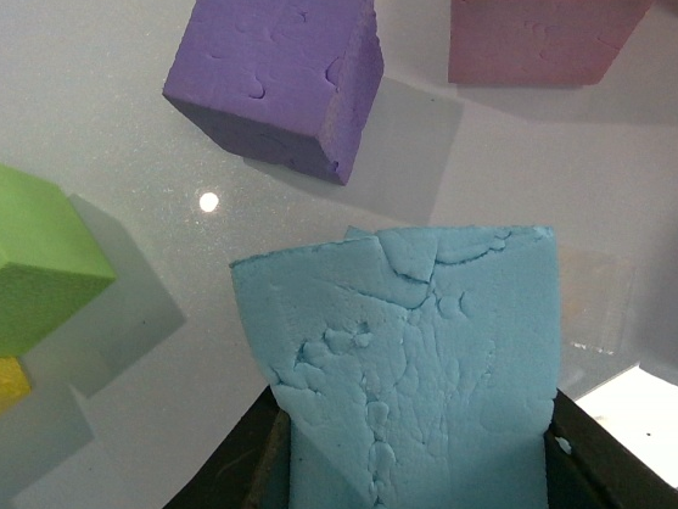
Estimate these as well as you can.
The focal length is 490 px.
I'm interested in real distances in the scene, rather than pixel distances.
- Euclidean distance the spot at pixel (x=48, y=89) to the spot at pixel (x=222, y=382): 0.185 m.
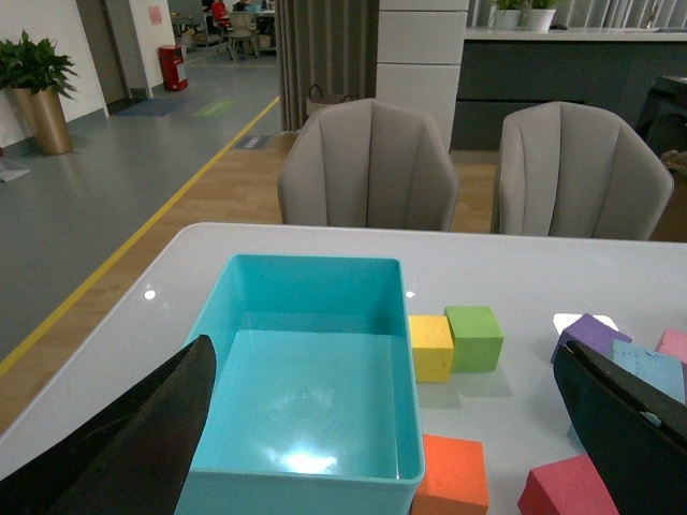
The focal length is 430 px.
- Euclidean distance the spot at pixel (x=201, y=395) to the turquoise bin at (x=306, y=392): 0.458 m.
